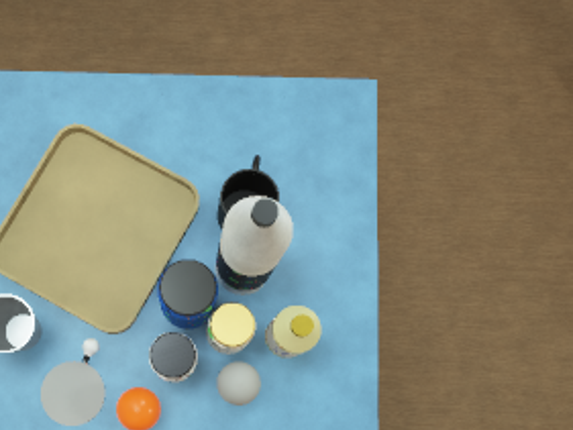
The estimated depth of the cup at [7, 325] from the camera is 96.4cm.
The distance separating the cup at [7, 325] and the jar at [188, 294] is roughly 32.2cm.
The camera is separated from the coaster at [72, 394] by 94.9cm.
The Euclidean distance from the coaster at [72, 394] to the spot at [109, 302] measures 15.7cm.
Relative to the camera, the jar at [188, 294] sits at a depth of 88.6cm.
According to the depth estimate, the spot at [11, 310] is 94.3cm from the camera.
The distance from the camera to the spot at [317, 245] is 108.1cm.
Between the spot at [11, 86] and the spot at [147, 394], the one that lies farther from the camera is the spot at [11, 86].
